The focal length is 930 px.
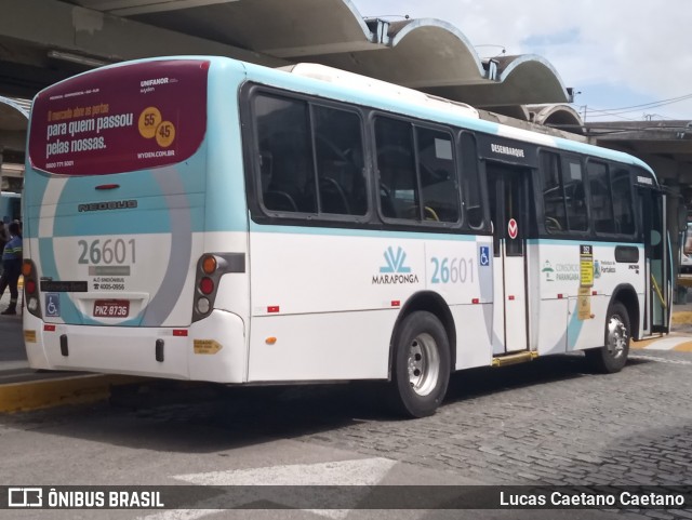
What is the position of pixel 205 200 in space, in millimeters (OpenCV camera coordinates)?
(-1049, -446, 6945)

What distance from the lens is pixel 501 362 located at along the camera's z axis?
10.0 metres

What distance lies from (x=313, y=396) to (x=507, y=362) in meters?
2.16

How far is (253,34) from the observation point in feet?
47.2

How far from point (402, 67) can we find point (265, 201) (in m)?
9.92

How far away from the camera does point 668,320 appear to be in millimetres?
13969

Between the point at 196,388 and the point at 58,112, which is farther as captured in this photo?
the point at 196,388

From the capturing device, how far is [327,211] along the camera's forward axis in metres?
7.73

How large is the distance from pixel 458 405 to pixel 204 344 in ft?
12.0

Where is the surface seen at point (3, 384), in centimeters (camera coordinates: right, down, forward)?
(-323, 117, 875)

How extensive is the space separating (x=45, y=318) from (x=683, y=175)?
2830cm

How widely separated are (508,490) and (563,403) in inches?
154

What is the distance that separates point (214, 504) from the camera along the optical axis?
5676 mm

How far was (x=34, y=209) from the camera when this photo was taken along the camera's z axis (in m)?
8.18

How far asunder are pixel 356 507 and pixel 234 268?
2.07 meters

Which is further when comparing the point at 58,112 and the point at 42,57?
the point at 42,57

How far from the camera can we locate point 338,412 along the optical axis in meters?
9.07

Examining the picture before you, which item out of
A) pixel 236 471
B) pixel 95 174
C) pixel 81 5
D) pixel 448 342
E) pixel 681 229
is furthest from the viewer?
pixel 681 229

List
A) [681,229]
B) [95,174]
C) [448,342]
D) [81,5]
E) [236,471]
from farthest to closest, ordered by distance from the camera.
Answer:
[681,229]
[81,5]
[448,342]
[95,174]
[236,471]

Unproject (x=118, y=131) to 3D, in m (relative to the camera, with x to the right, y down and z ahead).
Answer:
(-1.86, -1.05, 7.57)

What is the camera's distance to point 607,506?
236 inches

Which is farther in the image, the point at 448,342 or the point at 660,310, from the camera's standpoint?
the point at 660,310

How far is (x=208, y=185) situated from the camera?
22.8 feet
